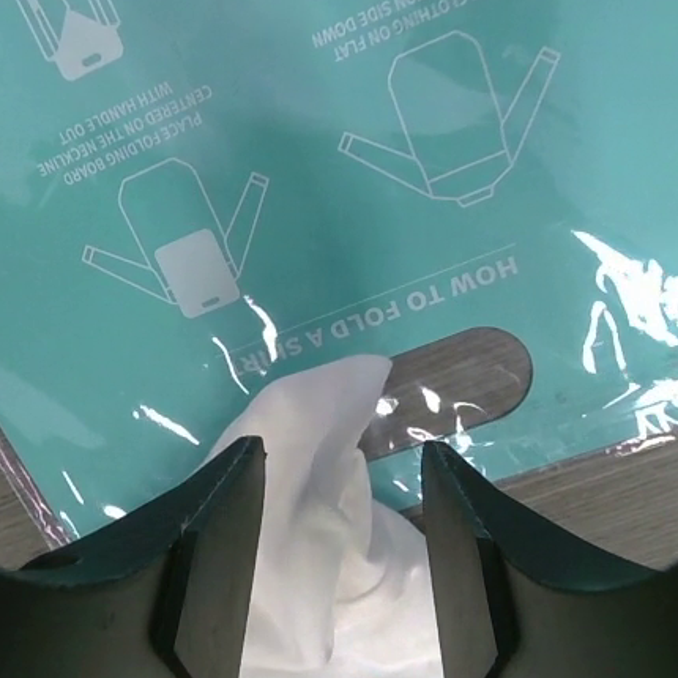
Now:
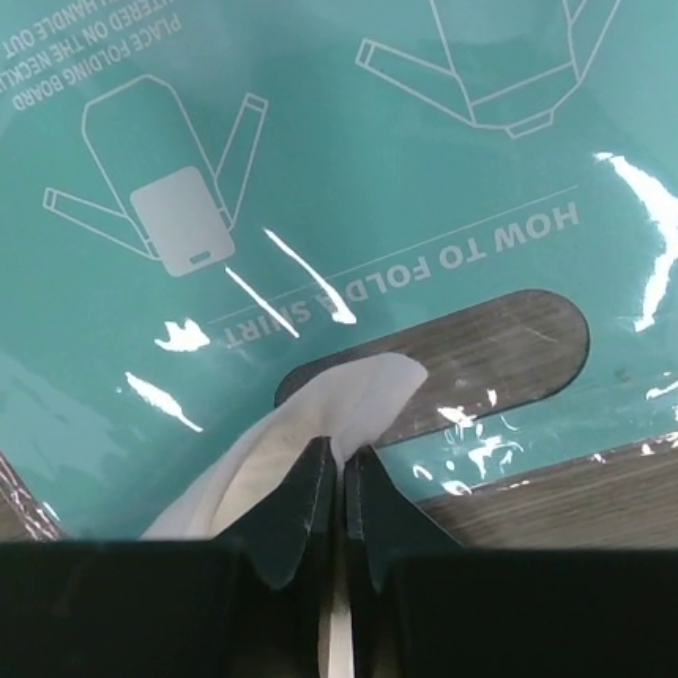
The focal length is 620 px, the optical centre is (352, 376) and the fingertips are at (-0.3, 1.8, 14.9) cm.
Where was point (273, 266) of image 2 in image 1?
[270, 309]
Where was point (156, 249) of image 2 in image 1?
[175, 296]
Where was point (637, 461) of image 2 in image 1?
[580, 472]
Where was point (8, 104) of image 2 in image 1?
[59, 180]
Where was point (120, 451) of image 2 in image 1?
[132, 468]
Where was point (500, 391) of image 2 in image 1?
[462, 413]
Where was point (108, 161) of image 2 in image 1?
[138, 224]
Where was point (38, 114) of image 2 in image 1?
[83, 187]
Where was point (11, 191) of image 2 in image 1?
[56, 248]
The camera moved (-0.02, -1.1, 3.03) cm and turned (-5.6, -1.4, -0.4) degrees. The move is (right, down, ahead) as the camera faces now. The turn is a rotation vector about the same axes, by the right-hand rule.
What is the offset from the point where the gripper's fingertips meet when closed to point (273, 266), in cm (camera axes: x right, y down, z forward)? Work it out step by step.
Match in image 1: (270, 309)
Lens distortion: small
With the camera's turn undone = (270, 309) rotated by (5.6, 1.4, 0.4) degrees = (285, 247)
Parallax in y = 247 - 266 = -19 px
Pixels from centre = 247 - 376 = -129 px
Depth = (focal length * move down - pixels from centre * move ahead) / parallax = (620 * (-1.1) - (-129) * 3.03) / (-19) = (-682 - (-390.87)) / (-19) = -291.13 / (-19) = 15.3 cm
Right of the camera = (x - centre x) * depth / focal length = (273 - 352) * 15.3 / 620 = -1.9 cm
Down from the camera = (y - centre y) * depth / focal length = (266 - 376) * 15.3 / 620 = -2.7 cm
From the fingertips = (right, down, depth) - fingertips = (-1.9, -2.7, 15.3) - (-0.3, 1.8, 14.9) = (-1.6, -4.5, 0.4) cm
Would the fingertips close on that exact spot? no
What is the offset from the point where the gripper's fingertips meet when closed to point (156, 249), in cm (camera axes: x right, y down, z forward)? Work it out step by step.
Match in image 1: (175, 296)
Lens distortion: small
With the camera's turn undone = (175, 296) rotated by (5.6, 1.4, 0.4) degrees = (189, 233)
Parallax in x = 189 - 156 = 33 px
Pixels from centre = 189 - 352 = -163 px
Depth = (focal length * move right - pixels from centre * move ahead) / parallax = (620 * (-0.02) - (-163) * 3.03) / 33 = (-12.4 - (-493.89)) / 33 = 481.49 / 33 = 14.6 cm
Right of the camera = (x - centre x) * depth / focal length = (156 - 352) * 14.6 / 620 = -4.6 cm
Down from the camera = (y - centre y) * depth / focal length = (249 - 376) * 14.6 / 620 = -3.0 cm
From the fingertips = (right, down, depth) - fingertips = (-4.6, -3.0, 14.6) - (-0.3, 1.8, 14.9) = (-4.3, -4.8, -0.3) cm
Would the fingertips close on that exact spot? no
